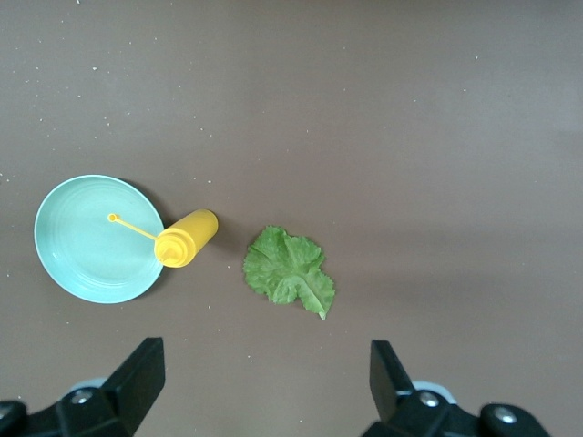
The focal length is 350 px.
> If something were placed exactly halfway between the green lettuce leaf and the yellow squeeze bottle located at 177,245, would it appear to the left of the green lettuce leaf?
yes
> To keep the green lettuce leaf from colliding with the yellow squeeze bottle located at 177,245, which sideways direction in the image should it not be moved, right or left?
left
